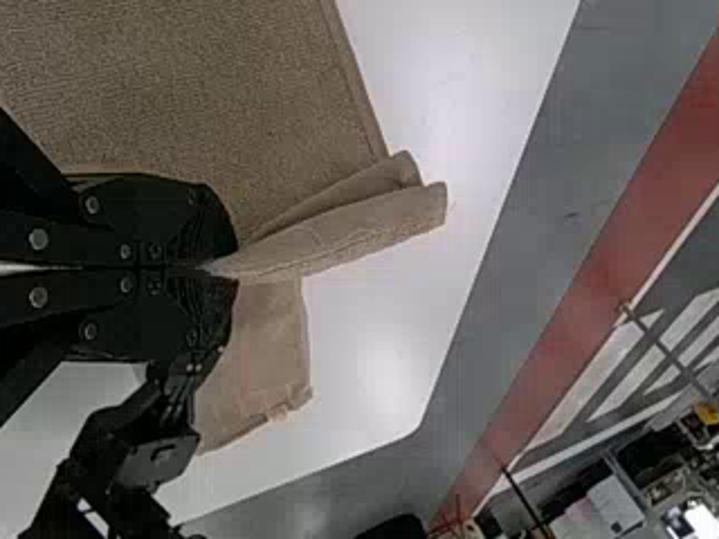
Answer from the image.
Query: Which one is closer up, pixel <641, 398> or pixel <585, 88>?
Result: Pixel <585, 88>.
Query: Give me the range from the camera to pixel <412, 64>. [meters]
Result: 0.38 metres.
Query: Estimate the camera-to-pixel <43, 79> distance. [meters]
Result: 0.29 metres.
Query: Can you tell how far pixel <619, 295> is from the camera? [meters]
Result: 3.15 metres.
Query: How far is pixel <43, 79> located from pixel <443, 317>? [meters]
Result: 0.52 metres.
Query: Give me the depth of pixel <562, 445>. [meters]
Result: 5.63 metres.
